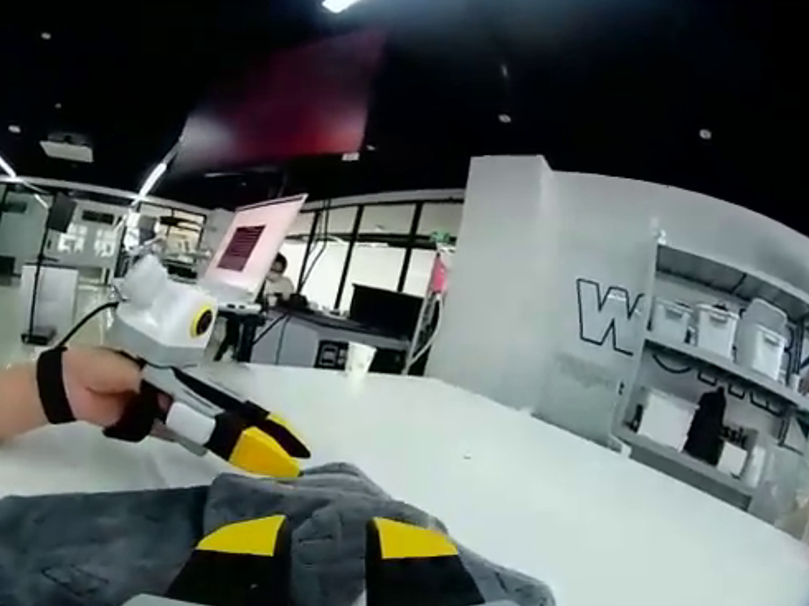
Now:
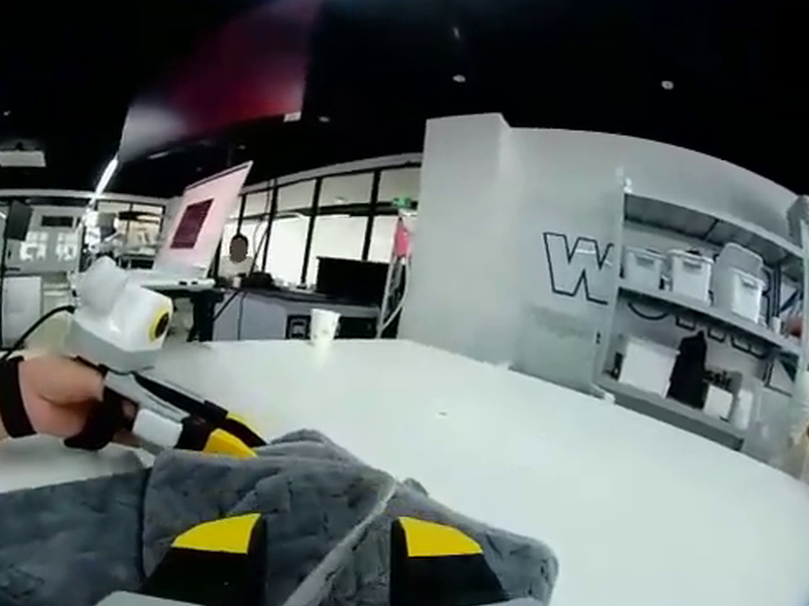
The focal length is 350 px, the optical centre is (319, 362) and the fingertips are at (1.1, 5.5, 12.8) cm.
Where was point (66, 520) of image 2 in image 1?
[124, 527]
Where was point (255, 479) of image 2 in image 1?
[309, 509]
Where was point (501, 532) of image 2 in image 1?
[510, 571]
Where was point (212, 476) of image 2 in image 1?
[266, 501]
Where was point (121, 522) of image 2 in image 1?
[178, 534]
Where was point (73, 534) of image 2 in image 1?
[132, 541]
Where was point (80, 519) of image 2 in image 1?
[137, 527]
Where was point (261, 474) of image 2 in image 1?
[314, 504]
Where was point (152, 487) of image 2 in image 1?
[211, 507]
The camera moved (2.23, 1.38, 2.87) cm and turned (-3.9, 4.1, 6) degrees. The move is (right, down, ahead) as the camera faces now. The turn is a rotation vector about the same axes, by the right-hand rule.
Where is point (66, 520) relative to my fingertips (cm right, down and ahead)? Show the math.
Same point in image 1: (124, 527)
Lens distortion: too large to triangulate
Estimated depth ~ 14.9 cm
Right of the camera ~ -14.9 cm
Down from the camera ~ 9.3 cm
From the fingertips = (right, down, depth) - fingertips = (-14.9, 9.3, 14.9) - (1.1, 5.5, 12.8) = (-16.0, 3.8, 2.1) cm
Would the fingertips close on that exact spot? no
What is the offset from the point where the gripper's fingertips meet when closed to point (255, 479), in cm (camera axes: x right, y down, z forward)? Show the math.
Same point in image 1: (309, 509)
Lens distortion: too large to triangulate
Estimated depth ~ 18.1 cm
Right of the camera ~ -3.5 cm
Down from the camera ~ 6.4 cm
From the fingertips = (right, down, depth) - fingertips = (-3.5, 6.4, 18.1) - (1.1, 5.5, 12.8) = (-4.6, 0.9, 5.3) cm
Would the fingertips close on that exact spot? no
